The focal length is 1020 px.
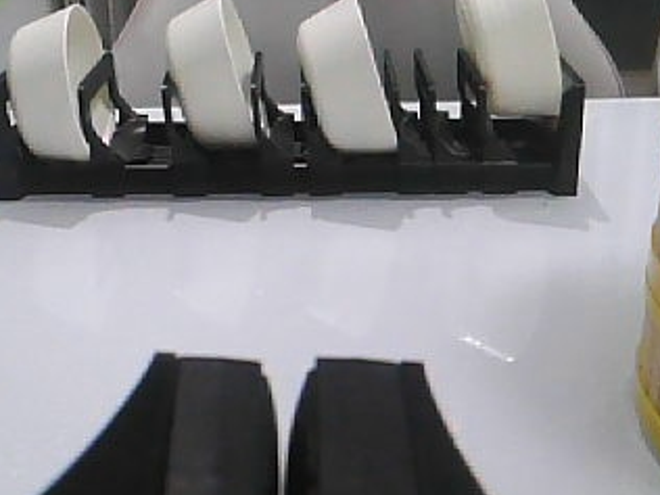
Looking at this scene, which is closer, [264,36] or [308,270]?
[308,270]

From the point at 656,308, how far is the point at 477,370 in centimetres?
9.8

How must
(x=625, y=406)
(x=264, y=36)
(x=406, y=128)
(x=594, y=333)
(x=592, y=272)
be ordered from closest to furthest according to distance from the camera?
(x=625, y=406) → (x=594, y=333) → (x=592, y=272) → (x=406, y=128) → (x=264, y=36)

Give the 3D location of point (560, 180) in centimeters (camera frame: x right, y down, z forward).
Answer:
(15.5, -4.5, 69.7)

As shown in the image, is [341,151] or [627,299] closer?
[627,299]

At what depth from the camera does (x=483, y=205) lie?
2.267 ft

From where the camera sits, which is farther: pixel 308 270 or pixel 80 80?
pixel 80 80

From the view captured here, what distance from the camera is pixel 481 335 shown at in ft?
1.746

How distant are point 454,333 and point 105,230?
245 mm

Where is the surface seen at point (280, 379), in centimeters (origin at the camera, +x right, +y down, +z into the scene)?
(-2.4, 6.3, 49.1)

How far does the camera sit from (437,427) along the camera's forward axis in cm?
10.5

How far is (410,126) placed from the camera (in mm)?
767

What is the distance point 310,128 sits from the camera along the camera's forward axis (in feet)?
2.309

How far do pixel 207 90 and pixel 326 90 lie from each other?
0.080m

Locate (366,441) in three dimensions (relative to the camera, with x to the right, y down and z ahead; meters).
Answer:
(0.003, 0.019, 0.100)

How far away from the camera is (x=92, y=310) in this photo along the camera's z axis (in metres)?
0.557

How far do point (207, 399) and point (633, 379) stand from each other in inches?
16.59

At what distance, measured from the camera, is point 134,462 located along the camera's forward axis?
0.095 metres

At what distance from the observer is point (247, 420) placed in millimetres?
104

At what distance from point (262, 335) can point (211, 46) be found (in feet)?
0.759

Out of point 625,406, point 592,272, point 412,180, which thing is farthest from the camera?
point 412,180

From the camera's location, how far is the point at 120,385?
0.487 meters

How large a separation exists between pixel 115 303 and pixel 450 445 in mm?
480
